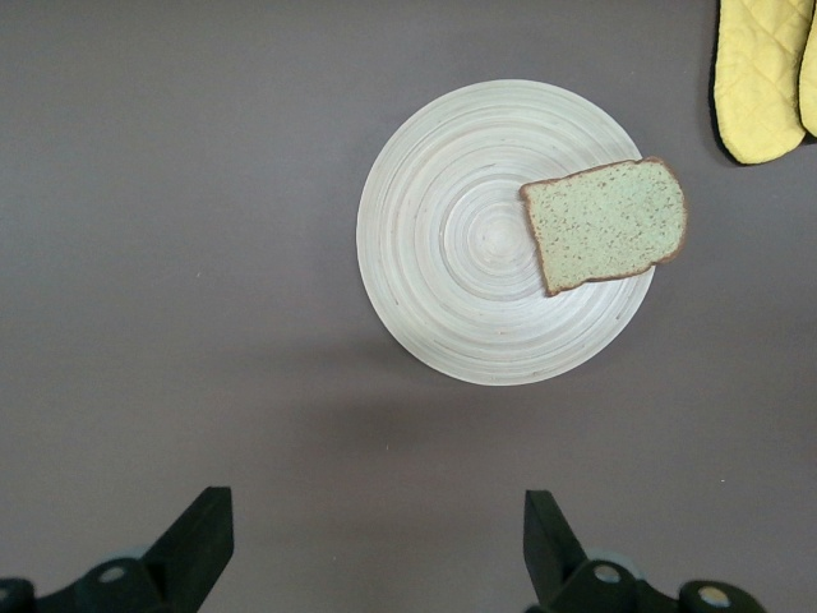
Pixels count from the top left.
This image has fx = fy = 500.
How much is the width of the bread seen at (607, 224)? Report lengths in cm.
14.0cm
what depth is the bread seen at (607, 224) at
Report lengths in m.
0.477m
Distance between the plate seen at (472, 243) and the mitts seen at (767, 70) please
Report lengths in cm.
33.4cm
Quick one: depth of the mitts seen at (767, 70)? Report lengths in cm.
48.5cm
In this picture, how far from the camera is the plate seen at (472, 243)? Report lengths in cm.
51.5cm
